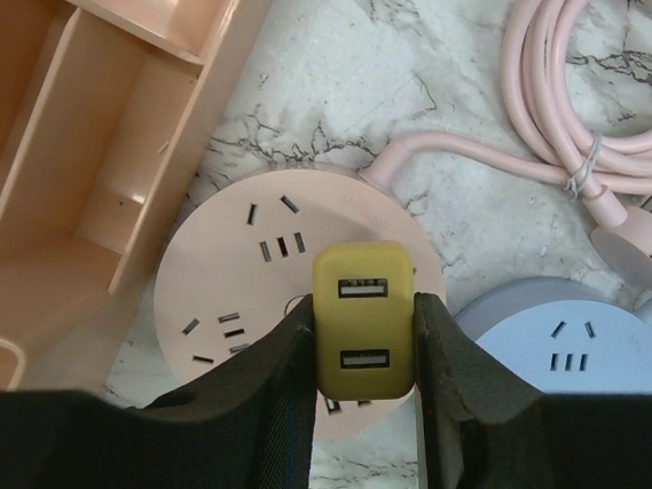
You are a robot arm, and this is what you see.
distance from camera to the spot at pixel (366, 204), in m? Roughly 0.178 m.
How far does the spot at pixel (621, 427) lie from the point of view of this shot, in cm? Roughly 3.1 cm.
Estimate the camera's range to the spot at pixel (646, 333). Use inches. Roughly 7.3 in.
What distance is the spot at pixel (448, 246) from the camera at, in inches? Roughly 8.3 in.
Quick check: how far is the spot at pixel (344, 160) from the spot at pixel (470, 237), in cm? Roughly 6.3 cm.
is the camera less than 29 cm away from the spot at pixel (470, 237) Yes.
